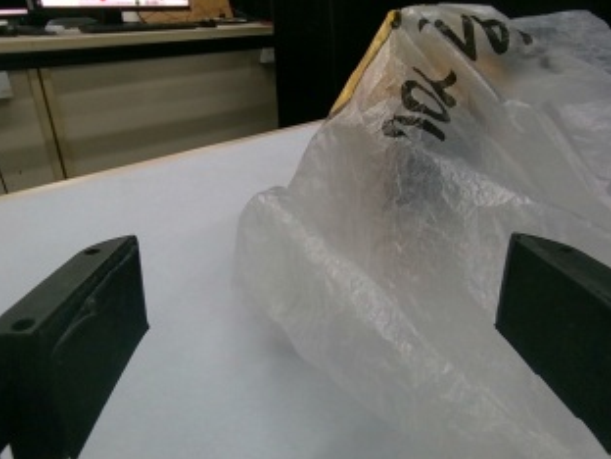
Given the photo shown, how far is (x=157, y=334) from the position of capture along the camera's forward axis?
250mm

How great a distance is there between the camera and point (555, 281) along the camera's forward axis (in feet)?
0.279

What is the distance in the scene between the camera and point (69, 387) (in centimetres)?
6.6

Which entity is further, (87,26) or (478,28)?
(87,26)

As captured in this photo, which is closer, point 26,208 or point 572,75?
point 572,75

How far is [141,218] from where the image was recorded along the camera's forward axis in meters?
0.376

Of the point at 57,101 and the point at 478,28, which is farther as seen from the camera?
the point at 57,101

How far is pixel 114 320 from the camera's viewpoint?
3.28 inches

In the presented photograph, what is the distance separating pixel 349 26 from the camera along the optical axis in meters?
1.512

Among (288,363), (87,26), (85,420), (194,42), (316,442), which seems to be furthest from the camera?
(87,26)

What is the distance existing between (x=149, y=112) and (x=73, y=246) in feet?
4.720

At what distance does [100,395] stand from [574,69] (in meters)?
0.326

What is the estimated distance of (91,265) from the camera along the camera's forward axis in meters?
0.080

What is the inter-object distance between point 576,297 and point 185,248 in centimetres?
29.4

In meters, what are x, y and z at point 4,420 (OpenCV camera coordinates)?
(-0.045, 0.029, 0.061)

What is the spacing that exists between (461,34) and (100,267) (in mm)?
239

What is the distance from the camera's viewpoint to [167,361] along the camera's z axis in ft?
0.761

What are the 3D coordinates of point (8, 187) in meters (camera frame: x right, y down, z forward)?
(-0.981, -0.139, 1.339)

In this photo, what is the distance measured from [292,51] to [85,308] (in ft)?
5.170

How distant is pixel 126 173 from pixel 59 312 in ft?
1.450

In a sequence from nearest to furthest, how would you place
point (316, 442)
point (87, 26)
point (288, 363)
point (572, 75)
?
point (316, 442) → point (288, 363) → point (572, 75) → point (87, 26)

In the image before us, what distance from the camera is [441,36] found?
22.0cm

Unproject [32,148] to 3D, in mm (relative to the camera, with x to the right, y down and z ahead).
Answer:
(-909, -270, 1353)
